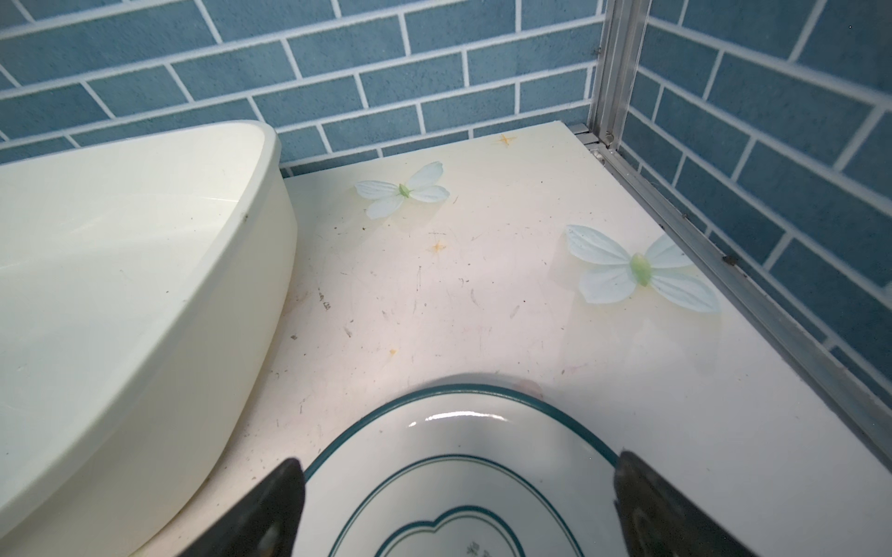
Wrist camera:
**Question:** Tell me the gap between the fingertips and the teal-banded plate seen at <466, 470>.
**Answer:** 0.077 meters

